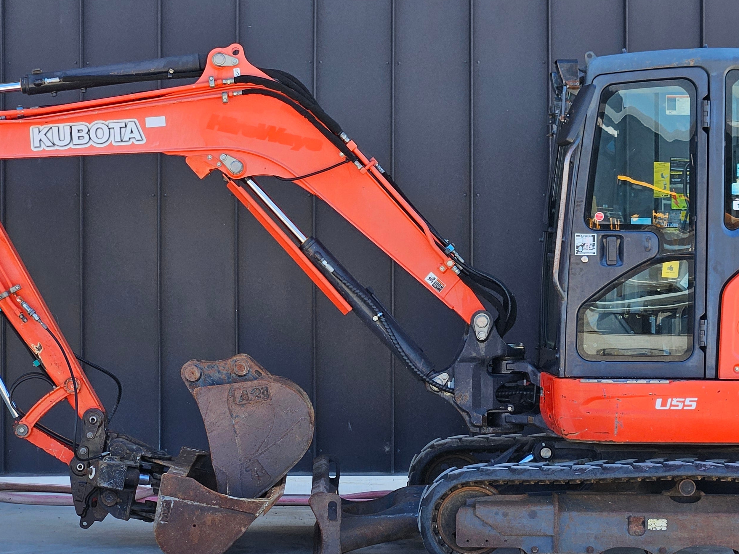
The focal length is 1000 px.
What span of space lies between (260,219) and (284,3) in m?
2.24

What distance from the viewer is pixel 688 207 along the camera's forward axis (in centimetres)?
593

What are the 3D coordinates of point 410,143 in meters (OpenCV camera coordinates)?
(0.33, -1.10, 8.23)

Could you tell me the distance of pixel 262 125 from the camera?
22.1ft

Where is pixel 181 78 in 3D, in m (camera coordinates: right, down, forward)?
(-1.41, -1.49, 7.53)

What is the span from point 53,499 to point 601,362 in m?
4.51

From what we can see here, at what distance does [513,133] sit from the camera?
26.9 feet

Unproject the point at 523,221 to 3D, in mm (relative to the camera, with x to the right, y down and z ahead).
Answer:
(1259, -459, 8182)

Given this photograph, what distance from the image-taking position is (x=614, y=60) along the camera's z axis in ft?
19.9

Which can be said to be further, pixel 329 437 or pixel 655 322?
pixel 329 437

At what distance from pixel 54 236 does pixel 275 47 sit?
2376 millimetres

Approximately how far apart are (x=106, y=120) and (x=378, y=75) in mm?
2449

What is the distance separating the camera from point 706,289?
5.92 meters

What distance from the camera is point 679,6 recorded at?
821cm

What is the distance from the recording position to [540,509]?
19.7 feet

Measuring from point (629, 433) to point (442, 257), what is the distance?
1.69m

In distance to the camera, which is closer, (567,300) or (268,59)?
(567,300)

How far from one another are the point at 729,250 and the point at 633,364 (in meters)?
0.88

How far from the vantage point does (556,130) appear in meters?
6.95

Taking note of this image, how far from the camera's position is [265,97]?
6.72 m
